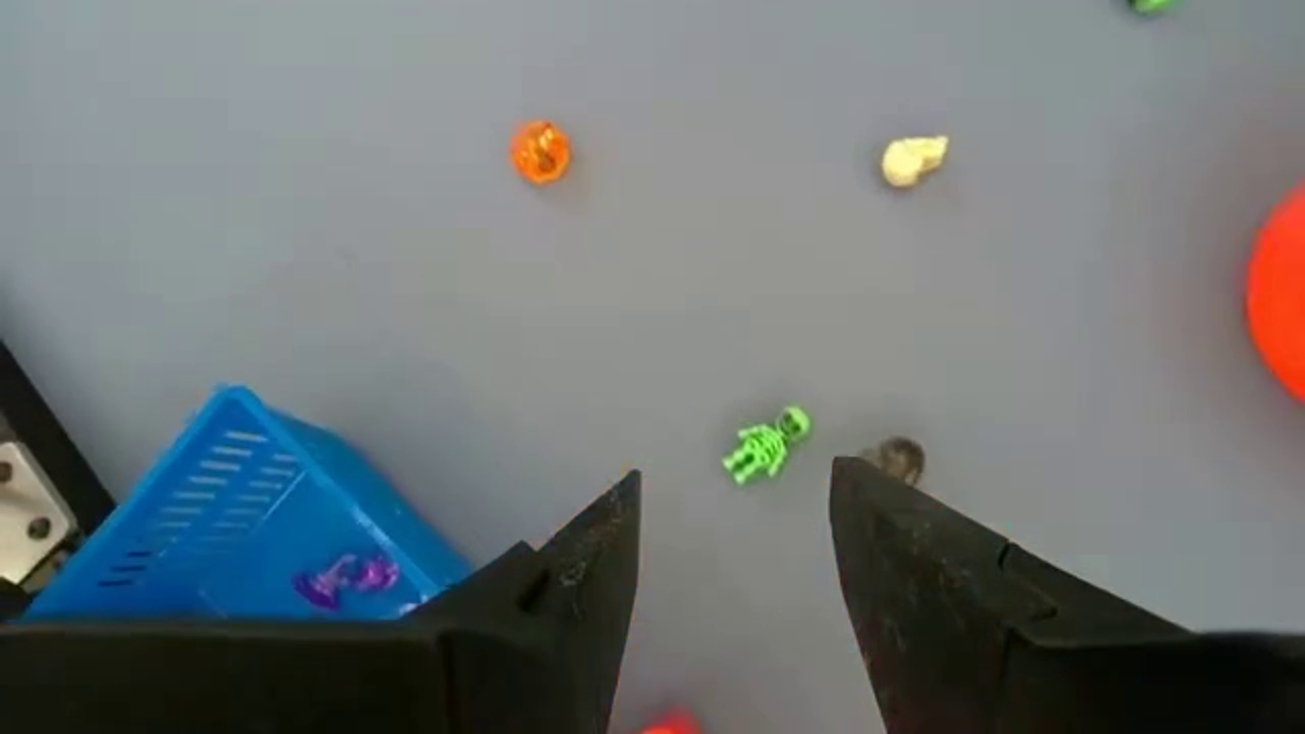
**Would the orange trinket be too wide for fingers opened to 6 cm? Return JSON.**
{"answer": false}

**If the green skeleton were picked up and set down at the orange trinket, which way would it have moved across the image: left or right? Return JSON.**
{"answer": "left"}

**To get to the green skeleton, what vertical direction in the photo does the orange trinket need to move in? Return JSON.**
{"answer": "down"}

